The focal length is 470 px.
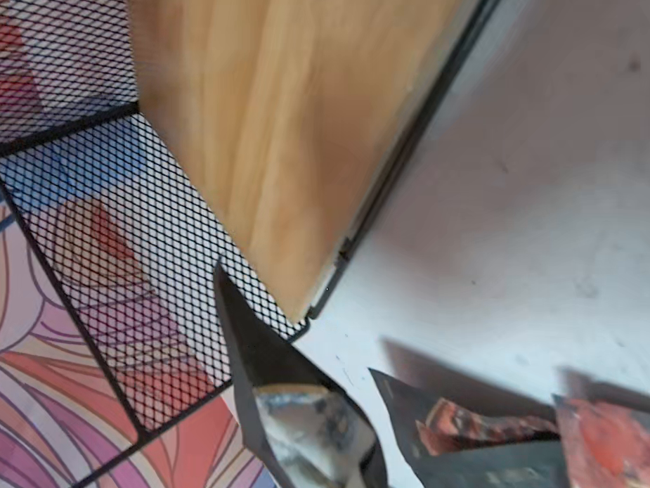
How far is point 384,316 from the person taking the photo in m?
0.20

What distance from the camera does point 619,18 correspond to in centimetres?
8.2

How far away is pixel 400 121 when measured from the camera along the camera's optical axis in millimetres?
122

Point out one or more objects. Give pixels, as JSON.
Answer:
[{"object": "white-labelled tea bag", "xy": [309, 430]}]

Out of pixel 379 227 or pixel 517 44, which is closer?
pixel 517 44

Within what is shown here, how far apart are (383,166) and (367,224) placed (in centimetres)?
4.1

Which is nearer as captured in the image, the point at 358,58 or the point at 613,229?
the point at 613,229

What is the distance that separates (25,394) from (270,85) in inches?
23.43

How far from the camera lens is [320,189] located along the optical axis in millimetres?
167

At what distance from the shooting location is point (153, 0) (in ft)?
0.68

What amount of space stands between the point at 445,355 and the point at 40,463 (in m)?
0.58

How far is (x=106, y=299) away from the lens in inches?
26.17

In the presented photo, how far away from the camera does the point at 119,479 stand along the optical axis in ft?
1.95

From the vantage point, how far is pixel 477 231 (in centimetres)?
13.4

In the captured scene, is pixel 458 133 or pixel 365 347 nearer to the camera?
pixel 458 133

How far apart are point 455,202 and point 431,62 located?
44 millimetres

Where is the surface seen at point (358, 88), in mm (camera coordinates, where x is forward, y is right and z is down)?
(127, 10, -39)

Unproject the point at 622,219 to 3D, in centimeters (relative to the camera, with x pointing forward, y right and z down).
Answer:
(9.7, 6.5, -0.5)
